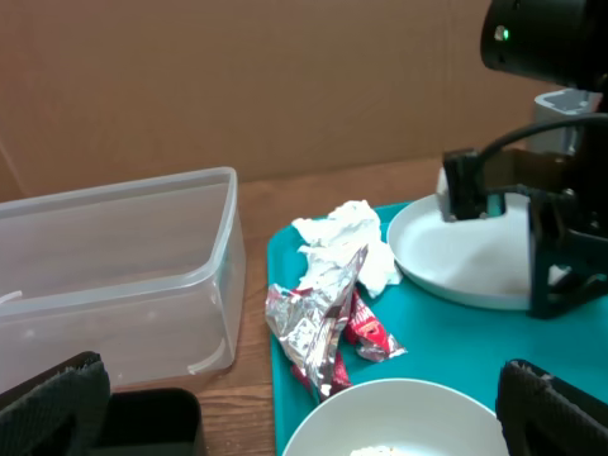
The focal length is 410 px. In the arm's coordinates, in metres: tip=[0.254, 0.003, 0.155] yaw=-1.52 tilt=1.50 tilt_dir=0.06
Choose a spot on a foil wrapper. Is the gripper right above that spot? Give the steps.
Foil wrapper: pixel (309, 322)
Spot straight below the gripper: below the picture
Offset right in the picture ≈ -0.011 m
Offset up in the picture ≈ 0.149 m
Picture right, in the arm's axes = (cos(yaw), sin(yaw)) = (cos(-1.52), sin(-1.52)) = (0.051, -0.999)
Picture up, in the arm's axes = (-sin(yaw), cos(yaw)) = (0.999, 0.051)
Move = offset right × picture right + offset up × picture up = -0.011 × (0.051, -0.999) + 0.149 × (0.999, 0.051) = (0.148, 0.019) m
Goal = tip + move = (0.254, 0.003) + (0.148, 0.019) = (0.402, 0.022) m
Distance to move = √(0.148² + 0.019²) = 0.149 m
Lined up (within 0.02 m)? 0.149 ≥ 0.02, so no
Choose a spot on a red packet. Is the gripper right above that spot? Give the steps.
Red packet: pixel (373, 332)
Spot straight below the gripper: below the picture
Offset right in the picture ≈ 0.033 m
Offset up in the picture ≈ 0.158 m
Picture right, in the arm's axes = (cos(yaw), sin(yaw)) = (cos(-1.52), sin(-1.52)) = (0.051, -0.999)
Picture up, in the arm's axes = (-sin(yaw), cos(yaw)) = (0.999, 0.051)
Move = offset right × picture right + offset up × picture up = 0.033 × (0.051, -0.999) + 0.158 × (0.999, 0.051) = (0.160, -0.025) m
Goal = tip + move = (0.254, 0.003) + (0.160, -0.025) = (0.414, -0.022) m
Distance to move = √(0.160² + (-0.025)²) = 0.162 m
Lined up (within 0.02 m)? 0.162 ≥ 0.02, so no
